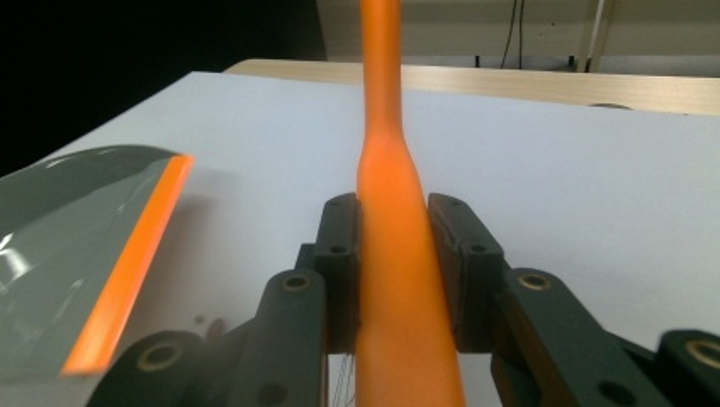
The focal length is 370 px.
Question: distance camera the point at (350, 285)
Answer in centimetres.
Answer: Its depth is about 7.6 cm.

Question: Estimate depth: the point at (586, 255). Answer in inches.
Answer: It's about 7.6 in away.

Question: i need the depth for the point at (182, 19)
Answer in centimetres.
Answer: Approximately 93.0 cm.

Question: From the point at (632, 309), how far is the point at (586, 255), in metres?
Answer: approx 0.034 m

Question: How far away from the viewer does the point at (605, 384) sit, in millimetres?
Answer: 47 mm.

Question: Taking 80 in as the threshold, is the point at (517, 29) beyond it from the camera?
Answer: No

